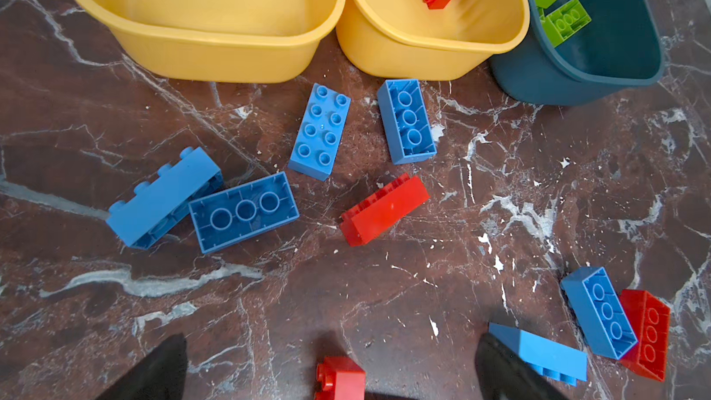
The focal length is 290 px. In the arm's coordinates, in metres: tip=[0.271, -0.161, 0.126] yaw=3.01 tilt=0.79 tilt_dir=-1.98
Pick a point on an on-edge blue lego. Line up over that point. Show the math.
On-edge blue lego: at (145, 218)
Going straight down, the gripper lands at: (281, 313)
Offset right in the picture ~ -0.084 m
Offset up in the picture ~ 0.052 m
Picture right, in the arm's axes = (cos(yaw), sin(yaw)) = (cos(3.01), sin(3.01)) = (-0.991, 0.131)
Picture up, in the arm's axes = (-sin(yaw), cos(yaw)) = (-0.131, -0.991)
Move = offset right * picture right + offset up * picture up = -0.084 * (-0.991, 0.131) + 0.052 * (-0.131, -0.991) = (0.076, -0.063) m
Target = tip + move = (0.271, -0.161) + (0.076, -0.063) = (0.347, -0.224) m
Distance to move = sqrt(0.076**2 + (-0.063)**2) = 0.099 m
Already lined up (within 0.02 m)? 0.099 >= 0.02, so no
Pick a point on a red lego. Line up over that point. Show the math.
Red lego: at (394, 202)
Going straight down, the gripper lands at: (281, 313)
Offset right in the picture ~ 0.073 m
Offset up in the picture ~ 0.070 m
Picture right, in the arm's axes = (cos(yaw), sin(yaw)) = (cos(3.01), sin(3.01)) = (-0.991, 0.131)
Picture up, in the arm's axes = (-sin(yaw), cos(yaw)) = (-0.131, -0.991)
Move = offset right * picture right + offset up * picture up = 0.073 * (-0.991, 0.131) + 0.070 * (-0.131, -0.991) = (-0.082, -0.060) m
Target = tip + move = (0.271, -0.161) + (-0.082, -0.060) = (0.189, -0.221) m
Distance to move = sqrt((-0.082)**2 + (-0.060)**2) = 0.102 m
Already lined up (within 0.02 m)? 0.102 >= 0.02, so no
